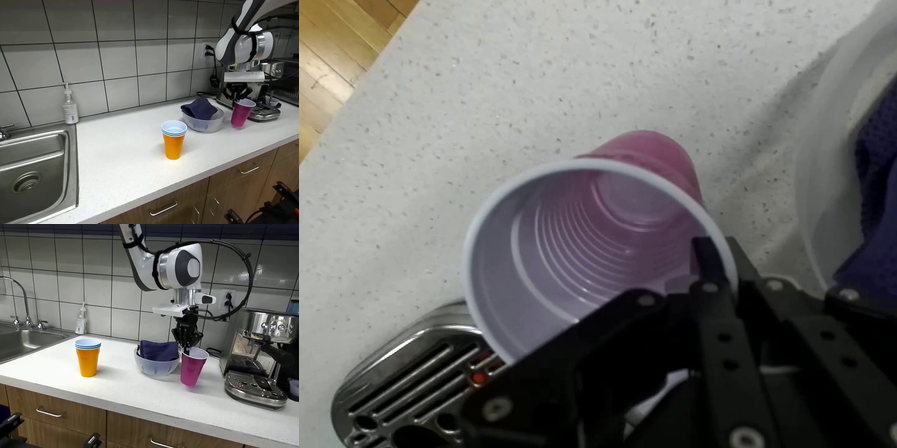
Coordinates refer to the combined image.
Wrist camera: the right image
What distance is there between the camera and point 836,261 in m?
0.28

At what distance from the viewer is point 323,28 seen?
115.4 centimetres

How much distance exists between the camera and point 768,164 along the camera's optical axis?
0.27 meters

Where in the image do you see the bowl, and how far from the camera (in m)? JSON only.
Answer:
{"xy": [826, 161], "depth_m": 0.265}

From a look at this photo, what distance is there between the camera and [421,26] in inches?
10.49

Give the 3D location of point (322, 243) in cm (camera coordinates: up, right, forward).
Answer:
(-1.4, -19.5, 34.1)

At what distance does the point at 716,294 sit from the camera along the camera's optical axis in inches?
4.81

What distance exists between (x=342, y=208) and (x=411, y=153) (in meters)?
0.07

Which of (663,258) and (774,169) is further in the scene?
(774,169)

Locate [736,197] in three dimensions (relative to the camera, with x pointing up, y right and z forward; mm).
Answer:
(17, 88, 284)

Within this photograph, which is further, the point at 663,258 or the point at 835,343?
the point at 663,258

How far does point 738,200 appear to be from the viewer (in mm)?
285

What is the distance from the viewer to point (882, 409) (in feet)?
0.23

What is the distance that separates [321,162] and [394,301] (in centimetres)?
11.2

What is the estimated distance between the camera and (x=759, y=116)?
26.1 cm

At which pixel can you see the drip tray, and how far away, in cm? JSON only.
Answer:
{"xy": [408, 373], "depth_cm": 34.4}

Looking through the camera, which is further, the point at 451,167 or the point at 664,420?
the point at 451,167

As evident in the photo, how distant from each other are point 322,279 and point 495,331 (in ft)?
0.81

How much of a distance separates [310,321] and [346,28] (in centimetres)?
101.4

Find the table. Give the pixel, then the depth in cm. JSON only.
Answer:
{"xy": [448, 111], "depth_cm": 28.7}
